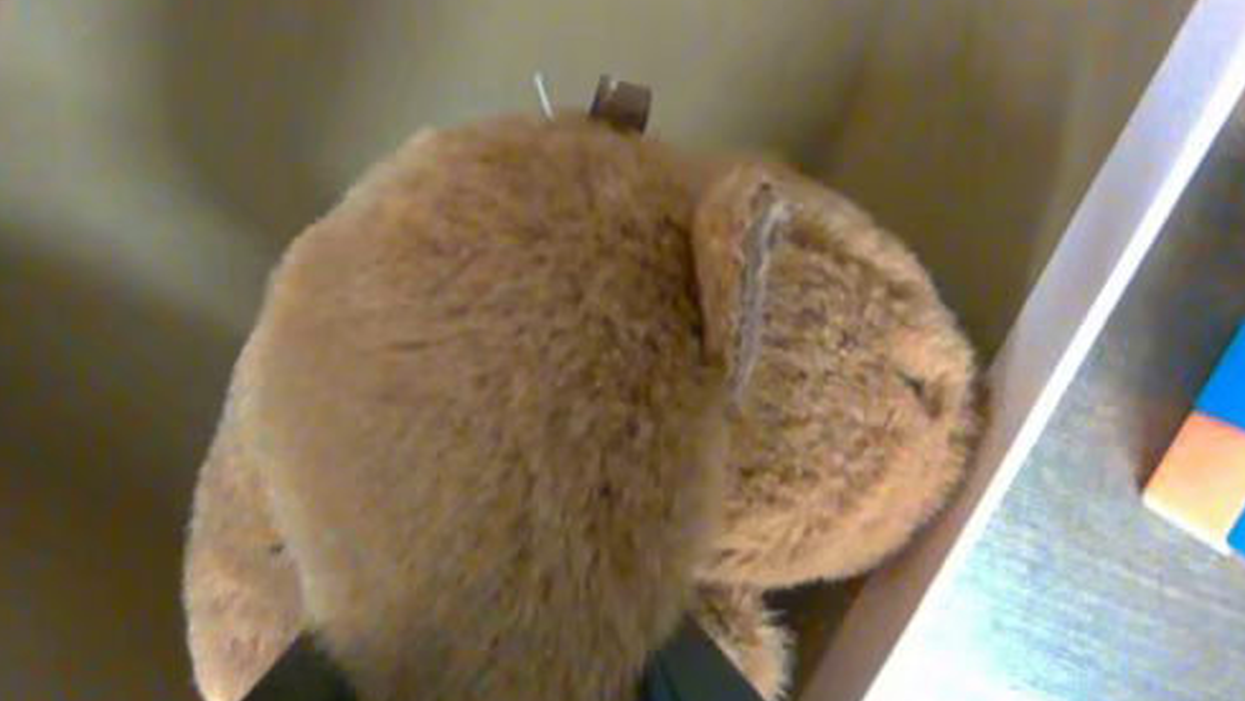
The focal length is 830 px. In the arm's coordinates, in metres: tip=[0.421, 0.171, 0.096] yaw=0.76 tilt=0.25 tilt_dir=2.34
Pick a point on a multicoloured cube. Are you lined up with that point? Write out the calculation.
Multicoloured cube: pixel (1238, 488)
Going straight down, the gripper lands at: (513, 361)
Error right in the image ~ 0.160 m
Error up in the image ~ -0.021 m
Image right, in the arm's axes = (cos(yaw), sin(yaw)) = (cos(0.76), sin(0.76)) = (0.725, 0.689)
Image up, in the arm's axes = (-sin(yaw), cos(yaw)) = (-0.689, 0.725)
Move = error right * image right + error up * image up = 0.160 * (0.725, 0.689) + (-0.021) * (-0.689, 0.725) = (0.130, 0.095) m
Target = tip + move = (0.421, 0.171) + (0.130, 0.095) = (0.551, 0.266) m
Distance to move = sqrt(0.130**2 + 0.095**2) = 0.161 m
Lined up (within 0.02 m)? 0.161 >= 0.02, so no
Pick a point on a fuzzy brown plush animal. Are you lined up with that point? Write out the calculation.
Fuzzy brown plush animal: pixel (600, 410)
Going straight down, the gripper lands at: (513, 361)
Error right in the image ~ 0.009 m
Error up in the image ~ 0.027 m (measured in the arm's xy plane; from this camera angle, the point appears below the landing spot)
Image right, in the arm's axes = (cos(yaw), sin(yaw)) = (cos(0.76), sin(0.76)) = (0.725, 0.689)
Image up, in the arm's axes = (-sin(yaw), cos(yaw)) = (-0.689, 0.725)
Move = error right * image right + error up * image up = 0.009 * (0.725, 0.689) + 0.027 * (-0.689, 0.725) = (-0.012, 0.026) m
Target = tip + move = (0.421, 0.171) + (-0.012, 0.026) = (0.409, 0.197) m
Distance to move = sqrt((-0.012)**2 + 0.026**2) = 0.029 m
Lined up (within 0.02 m)? 0.029 >= 0.02, so no
